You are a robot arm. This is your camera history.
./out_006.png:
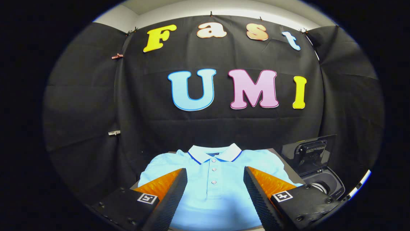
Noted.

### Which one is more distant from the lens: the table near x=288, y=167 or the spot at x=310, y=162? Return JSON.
{"value": "spot at x=310, y=162"}

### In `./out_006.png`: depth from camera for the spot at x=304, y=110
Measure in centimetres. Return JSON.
{"value_cm": 75.1}

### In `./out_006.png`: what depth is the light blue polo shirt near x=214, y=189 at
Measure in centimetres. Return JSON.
{"value_cm": 19.4}

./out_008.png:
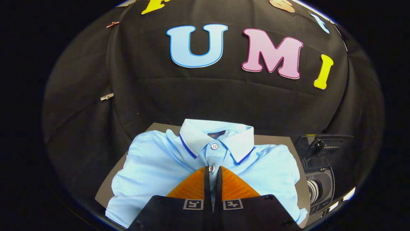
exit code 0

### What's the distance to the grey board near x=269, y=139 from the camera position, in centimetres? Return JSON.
{"value_cm": 25.8}

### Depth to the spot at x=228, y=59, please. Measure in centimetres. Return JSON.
{"value_cm": 55.9}

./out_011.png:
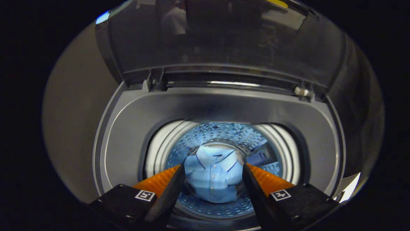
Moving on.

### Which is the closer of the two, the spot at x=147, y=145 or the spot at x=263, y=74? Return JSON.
{"value": "spot at x=263, y=74"}

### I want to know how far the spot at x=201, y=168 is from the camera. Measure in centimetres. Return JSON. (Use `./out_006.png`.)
{"value_cm": 28.2}

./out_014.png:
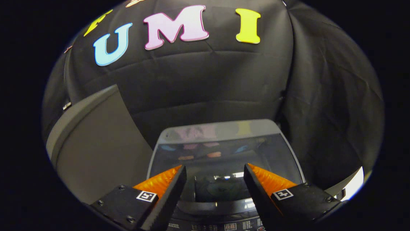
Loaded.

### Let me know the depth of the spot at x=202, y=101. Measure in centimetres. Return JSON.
{"value_cm": 63.4}

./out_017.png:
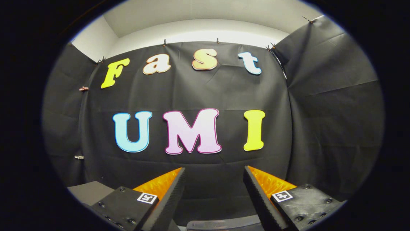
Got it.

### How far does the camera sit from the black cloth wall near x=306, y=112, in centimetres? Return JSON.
{"value_cm": 60.3}

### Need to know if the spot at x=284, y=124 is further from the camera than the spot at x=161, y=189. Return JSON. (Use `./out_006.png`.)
{"value": true}

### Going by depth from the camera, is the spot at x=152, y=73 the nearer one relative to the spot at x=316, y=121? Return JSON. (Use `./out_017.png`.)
{"value": false}

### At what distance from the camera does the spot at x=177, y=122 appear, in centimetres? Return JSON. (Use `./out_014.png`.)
{"value_cm": 70.3}

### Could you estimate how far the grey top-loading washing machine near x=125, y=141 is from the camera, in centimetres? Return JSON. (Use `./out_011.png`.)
{"value_cm": 14.8}

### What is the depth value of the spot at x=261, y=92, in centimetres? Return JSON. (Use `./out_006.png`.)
{"value_cm": 76.9}

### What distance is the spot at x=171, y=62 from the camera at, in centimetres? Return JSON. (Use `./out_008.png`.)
{"value_cm": 60.0}

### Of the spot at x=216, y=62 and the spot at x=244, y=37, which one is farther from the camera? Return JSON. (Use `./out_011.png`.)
{"value": "spot at x=216, y=62"}

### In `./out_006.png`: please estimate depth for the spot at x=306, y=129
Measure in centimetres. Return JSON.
{"value_cm": 77.0}

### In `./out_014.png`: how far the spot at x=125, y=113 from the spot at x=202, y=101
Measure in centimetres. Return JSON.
{"value_cm": 53.3}

